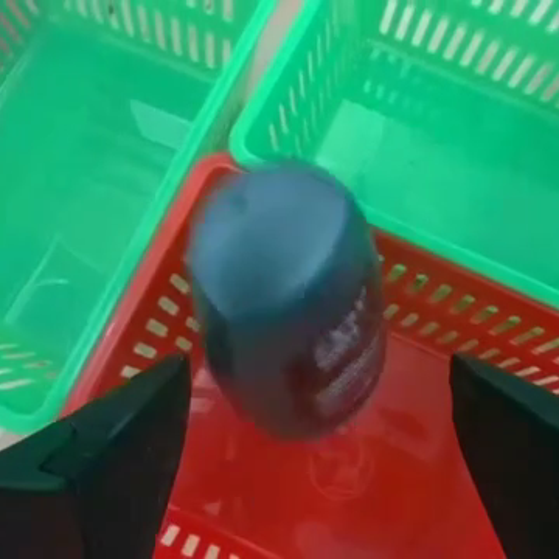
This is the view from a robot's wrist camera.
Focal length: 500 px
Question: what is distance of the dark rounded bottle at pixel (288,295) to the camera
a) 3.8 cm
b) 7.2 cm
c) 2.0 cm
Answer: b

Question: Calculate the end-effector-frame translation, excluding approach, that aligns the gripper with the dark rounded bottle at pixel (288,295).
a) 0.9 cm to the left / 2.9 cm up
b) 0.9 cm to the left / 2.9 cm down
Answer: a

